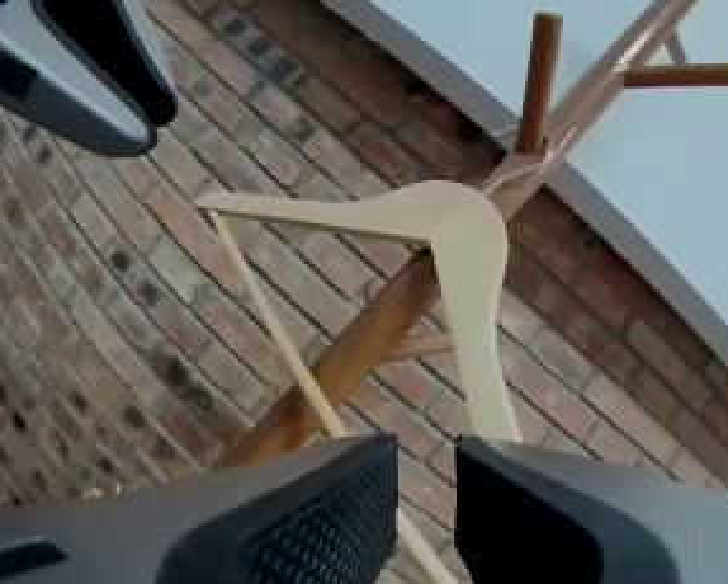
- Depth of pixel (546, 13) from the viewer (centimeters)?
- Roughly 16.0 centimeters from the viewpoint.
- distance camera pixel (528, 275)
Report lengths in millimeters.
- Pixel (528, 275) sits about 542 millimeters away.
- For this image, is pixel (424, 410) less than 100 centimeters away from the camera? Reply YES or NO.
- YES.
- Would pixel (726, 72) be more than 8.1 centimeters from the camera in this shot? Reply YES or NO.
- YES.
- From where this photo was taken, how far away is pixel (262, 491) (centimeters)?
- 8.0 centimeters, roughly.
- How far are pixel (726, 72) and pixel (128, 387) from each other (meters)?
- Approximately 0.833 meters.
